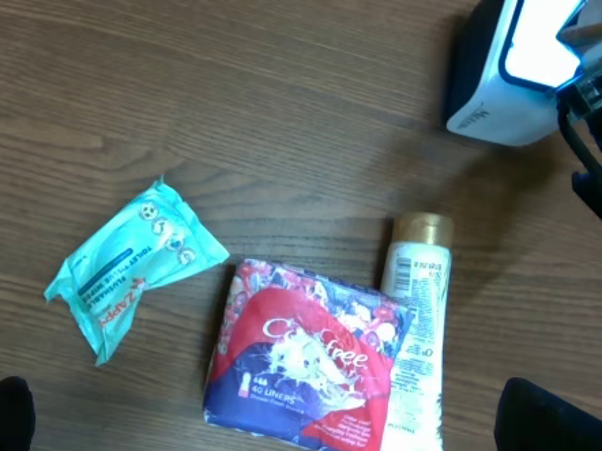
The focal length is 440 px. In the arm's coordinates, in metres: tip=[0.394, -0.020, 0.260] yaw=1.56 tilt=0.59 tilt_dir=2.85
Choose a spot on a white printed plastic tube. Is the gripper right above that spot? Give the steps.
White printed plastic tube: at (420, 252)
Where the gripper would land: (192, 322)
Offset right in the image ≈ 0.168 m
Offset up in the image ≈ 0.057 m
Image right, in the arm's axes = (cos(yaw), sin(yaw)) = (cos(1.56), sin(1.56)) = (0.011, 1.000)
Image up, in the arm's axes = (-sin(yaw), cos(yaw)) = (-1.000, 0.011)
Move = offset right · image right + offset up · image up = 0.168 · (0.011, 1.000) + 0.057 · (-1.000, 0.011) = (-0.055, 0.169) m
Target = tip + move = (0.394, -0.020) + (-0.055, 0.169) = (0.339, 0.149) m
Distance to move = √((-0.055)² + 0.169²) = 0.178 m
Lined up (within 0.02 m)? 0.178 ≥ 0.02, so no
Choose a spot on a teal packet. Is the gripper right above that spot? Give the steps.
Teal packet: at (153, 245)
Where the gripper would land: (192, 322)
Offset right in the image ≈ -0.033 m
Offset up in the image ≈ 0.059 m
Image right, in the arm's axes = (cos(yaw), sin(yaw)) = (cos(1.56), sin(1.56)) = (0.011, 1.000)
Image up, in the arm's axes = (-sin(yaw), cos(yaw)) = (-1.000, 0.011)
Move = offset right · image right + offset up · image up = -0.033 · (0.011, 1.000) + 0.059 · (-1.000, 0.011) = (-0.059, -0.032) m
Target = tip + move = (0.394, -0.020) + (-0.059, -0.032) = (0.335, -0.052) m
Distance to move = √((-0.059)² + (-0.032)²) = 0.067 m
Lined up (within 0.02 m)? 0.067 ≥ 0.02, so no
